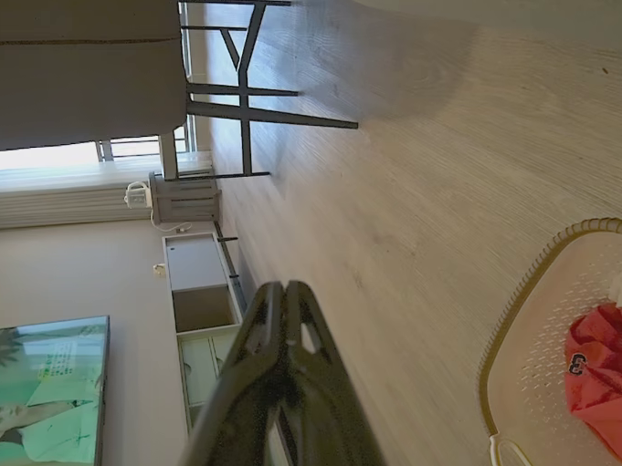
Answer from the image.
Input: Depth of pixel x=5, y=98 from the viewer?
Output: Roughly 77.5cm
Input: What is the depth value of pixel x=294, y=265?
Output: Roughly 175.8cm
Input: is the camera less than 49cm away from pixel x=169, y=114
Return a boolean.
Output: False
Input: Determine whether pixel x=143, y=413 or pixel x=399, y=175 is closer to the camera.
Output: Pixel x=399, y=175
